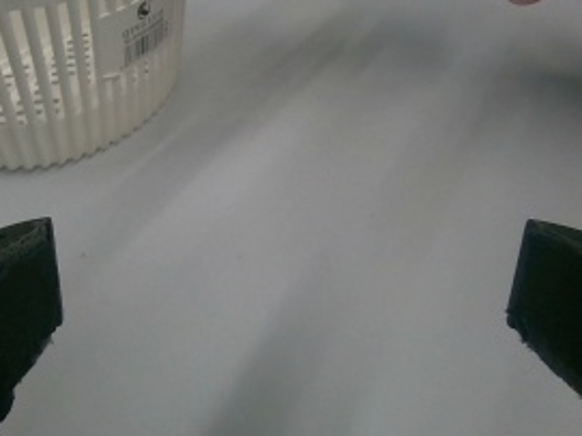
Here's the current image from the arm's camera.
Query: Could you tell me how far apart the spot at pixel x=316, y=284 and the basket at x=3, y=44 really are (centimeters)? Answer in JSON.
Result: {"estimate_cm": 15.6}
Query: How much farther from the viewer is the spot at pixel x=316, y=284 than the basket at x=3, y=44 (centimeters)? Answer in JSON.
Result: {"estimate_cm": 5.0}
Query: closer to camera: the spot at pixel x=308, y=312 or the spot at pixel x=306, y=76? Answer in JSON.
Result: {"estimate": "spot at pixel x=308, y=312"}
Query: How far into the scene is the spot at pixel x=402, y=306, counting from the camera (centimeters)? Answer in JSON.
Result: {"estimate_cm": 21.1}
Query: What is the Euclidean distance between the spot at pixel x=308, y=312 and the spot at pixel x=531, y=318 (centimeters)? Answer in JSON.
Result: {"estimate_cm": 11.9}
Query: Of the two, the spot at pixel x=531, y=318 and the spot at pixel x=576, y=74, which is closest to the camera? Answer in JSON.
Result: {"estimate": "spot at pixel x=531, y=318"}
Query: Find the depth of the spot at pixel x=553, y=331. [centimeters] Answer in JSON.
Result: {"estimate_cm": 8.3}
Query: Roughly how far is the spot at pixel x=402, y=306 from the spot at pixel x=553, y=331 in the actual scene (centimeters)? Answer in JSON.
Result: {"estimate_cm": 13.0}
